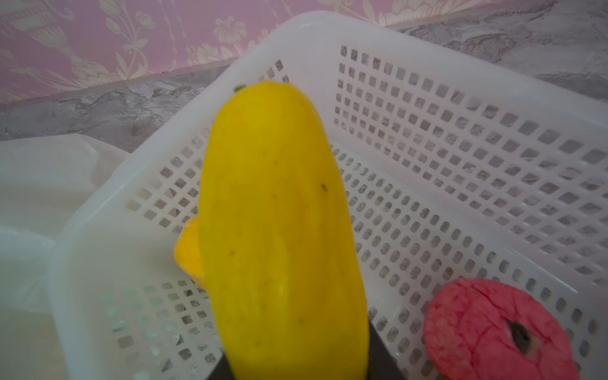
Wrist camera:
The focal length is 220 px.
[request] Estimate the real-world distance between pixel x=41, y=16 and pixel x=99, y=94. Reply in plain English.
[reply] Taking depth into account, pixel x=41, y=16 and pixel x=99, y=94 are 4.2 inches apart.
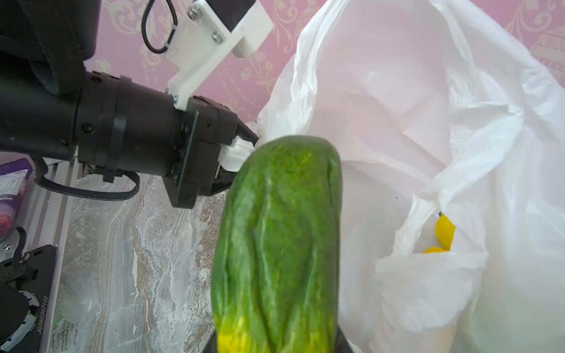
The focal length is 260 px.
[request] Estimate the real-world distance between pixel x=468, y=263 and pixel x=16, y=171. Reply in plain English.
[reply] Taking depth into account, pixel x=468, y=263 and pixel x=16, y=171 are 25.6 inches apart.
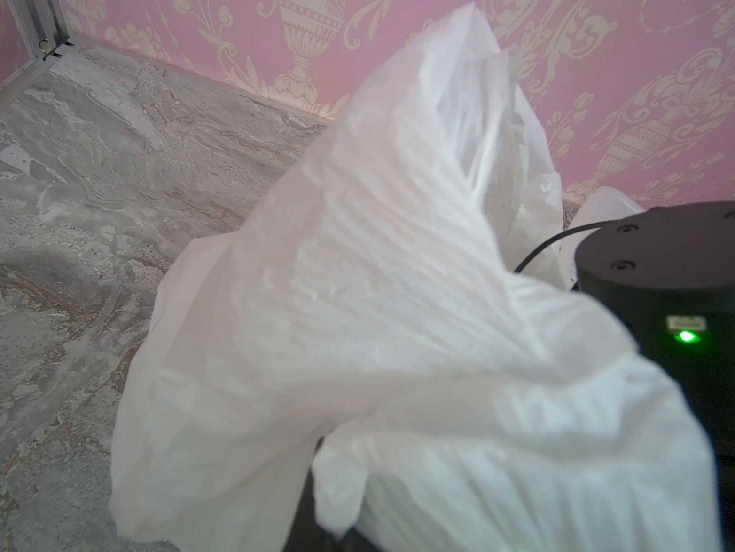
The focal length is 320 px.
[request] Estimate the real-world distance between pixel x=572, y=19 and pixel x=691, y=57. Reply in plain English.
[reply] Taking depth into account, pixel x=572, y=19 and pixel x=691, y=57 are 7.3 inches apart.
